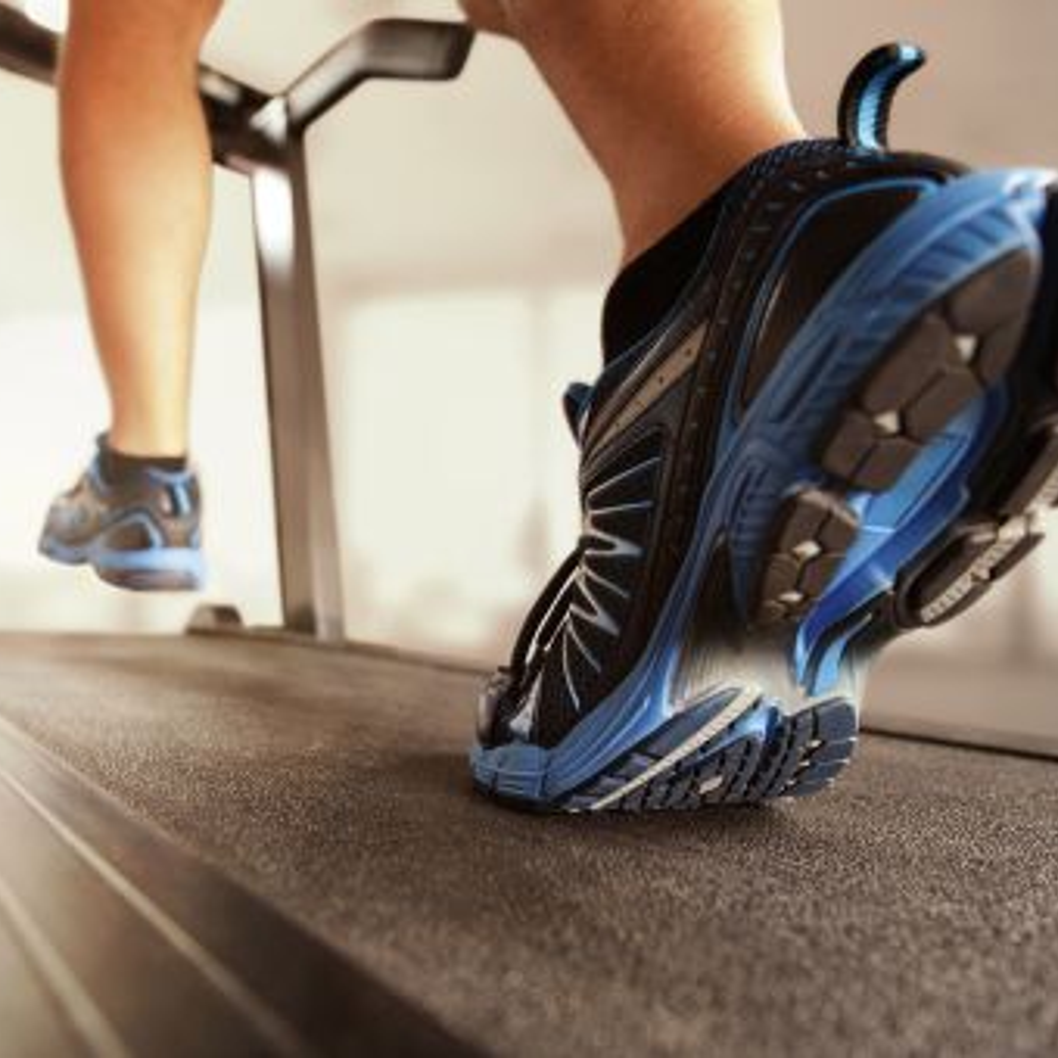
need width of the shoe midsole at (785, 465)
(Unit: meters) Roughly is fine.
0.09 meters.
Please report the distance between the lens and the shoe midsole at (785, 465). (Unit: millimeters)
480 millimeters.
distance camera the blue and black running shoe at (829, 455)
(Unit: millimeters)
463 millimeters.
